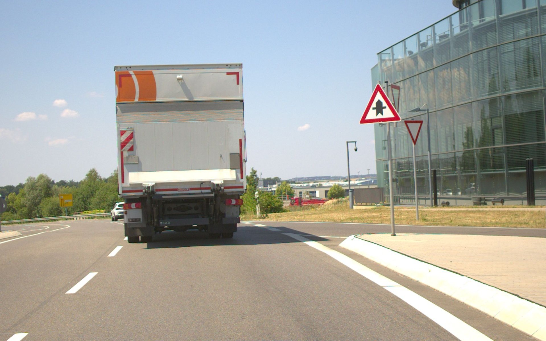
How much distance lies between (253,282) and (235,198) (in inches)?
290

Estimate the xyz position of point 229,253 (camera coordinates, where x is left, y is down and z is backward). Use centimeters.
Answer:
(75, 156, -1778)

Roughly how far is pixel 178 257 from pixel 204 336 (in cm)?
878

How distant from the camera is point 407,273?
13.2 metres

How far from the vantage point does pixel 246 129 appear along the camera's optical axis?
19.0 metres

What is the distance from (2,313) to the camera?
35.1 feet

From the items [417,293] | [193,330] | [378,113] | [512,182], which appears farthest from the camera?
[512,182]

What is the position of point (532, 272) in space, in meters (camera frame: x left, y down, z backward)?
(-3.22, 1.29, -12.00)

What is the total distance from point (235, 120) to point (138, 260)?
140 inches

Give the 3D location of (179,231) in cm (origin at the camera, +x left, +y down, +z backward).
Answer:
(206, 144, -2183)

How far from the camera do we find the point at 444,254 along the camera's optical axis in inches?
579

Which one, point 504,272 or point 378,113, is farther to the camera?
point 378,113

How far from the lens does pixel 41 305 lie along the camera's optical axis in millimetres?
11178

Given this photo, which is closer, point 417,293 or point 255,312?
point 255,312

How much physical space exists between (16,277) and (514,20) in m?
31.6

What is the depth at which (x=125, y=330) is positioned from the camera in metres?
9.23

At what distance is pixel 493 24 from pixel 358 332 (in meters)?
36.5

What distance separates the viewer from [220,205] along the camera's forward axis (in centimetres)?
1899

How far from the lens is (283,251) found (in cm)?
1787

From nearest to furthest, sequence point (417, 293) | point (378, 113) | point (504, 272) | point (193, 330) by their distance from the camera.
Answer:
point (193, 330), point (417, 293), point (504, 272), point (378, 113)

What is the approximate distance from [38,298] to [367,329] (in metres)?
4.77

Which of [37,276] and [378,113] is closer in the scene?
[37,276]

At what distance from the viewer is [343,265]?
48.4ft
